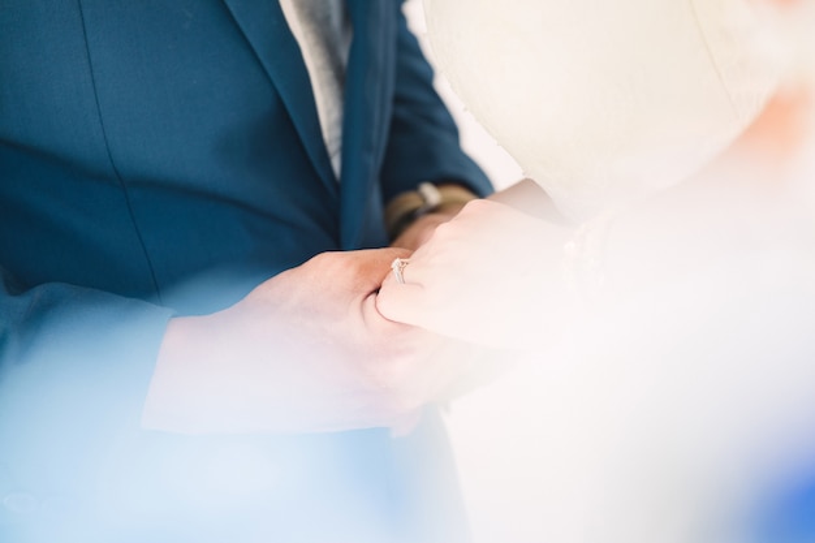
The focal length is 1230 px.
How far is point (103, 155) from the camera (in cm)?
67.9
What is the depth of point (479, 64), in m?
0.58
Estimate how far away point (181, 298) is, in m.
0.74
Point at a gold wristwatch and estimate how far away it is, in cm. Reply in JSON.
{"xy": [422, 205], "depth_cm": 86.0}
